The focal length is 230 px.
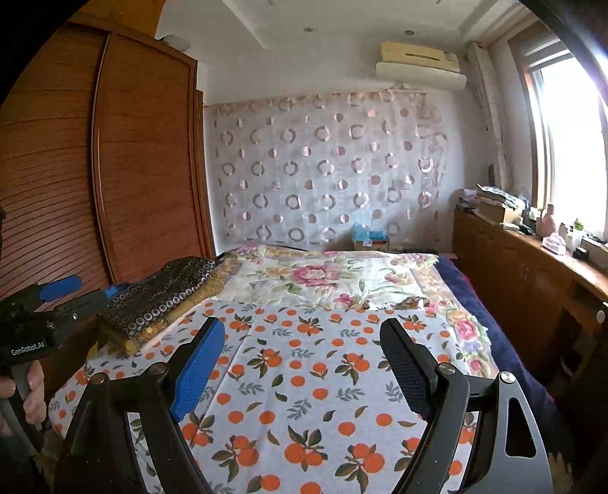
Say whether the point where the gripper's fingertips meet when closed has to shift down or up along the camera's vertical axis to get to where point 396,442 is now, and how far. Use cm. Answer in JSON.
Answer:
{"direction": "down", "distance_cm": 17.3}

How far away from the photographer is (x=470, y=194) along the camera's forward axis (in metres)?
1.606

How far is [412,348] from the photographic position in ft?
0.283

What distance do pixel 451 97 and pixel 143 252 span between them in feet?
8.504

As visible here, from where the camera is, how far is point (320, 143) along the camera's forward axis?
1.889m

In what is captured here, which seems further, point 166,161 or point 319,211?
point 319,211

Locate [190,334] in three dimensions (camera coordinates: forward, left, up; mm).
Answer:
(404, 212, -141)

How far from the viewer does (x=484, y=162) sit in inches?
62.71

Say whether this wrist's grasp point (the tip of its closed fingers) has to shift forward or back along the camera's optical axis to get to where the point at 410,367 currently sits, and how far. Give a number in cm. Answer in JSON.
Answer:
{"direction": "back", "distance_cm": 4.8}

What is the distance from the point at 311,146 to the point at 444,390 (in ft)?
6.959

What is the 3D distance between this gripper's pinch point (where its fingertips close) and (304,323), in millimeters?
321

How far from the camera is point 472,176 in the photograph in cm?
167.5

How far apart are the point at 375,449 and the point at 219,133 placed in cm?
249.9

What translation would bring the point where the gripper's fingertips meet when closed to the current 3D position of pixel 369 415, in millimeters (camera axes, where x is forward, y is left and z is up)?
(115, -82, -156)

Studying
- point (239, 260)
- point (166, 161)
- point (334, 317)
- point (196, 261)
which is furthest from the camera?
point (239, 260)

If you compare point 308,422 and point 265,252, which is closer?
point 308,422

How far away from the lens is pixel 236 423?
0.781ft

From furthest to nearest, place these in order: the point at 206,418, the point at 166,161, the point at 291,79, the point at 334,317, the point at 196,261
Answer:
1. the point at 291,79
2. the point at 166,161
3. the point at 196,261
4. the point at 334,317
5. the point at 206,418

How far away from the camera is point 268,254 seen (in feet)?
4.820

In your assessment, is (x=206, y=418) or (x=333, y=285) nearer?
(x=206, y=418)

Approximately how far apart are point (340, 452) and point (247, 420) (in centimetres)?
12.0

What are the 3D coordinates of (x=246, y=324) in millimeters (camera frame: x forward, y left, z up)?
(441, 108, -122)

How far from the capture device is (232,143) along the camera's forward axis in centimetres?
202.9

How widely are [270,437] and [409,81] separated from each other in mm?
2378

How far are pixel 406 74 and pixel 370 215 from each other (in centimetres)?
134.5

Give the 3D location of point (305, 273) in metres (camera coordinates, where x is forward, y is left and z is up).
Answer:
(1.197, -0.015, -0.065)

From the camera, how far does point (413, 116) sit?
1.622 meters
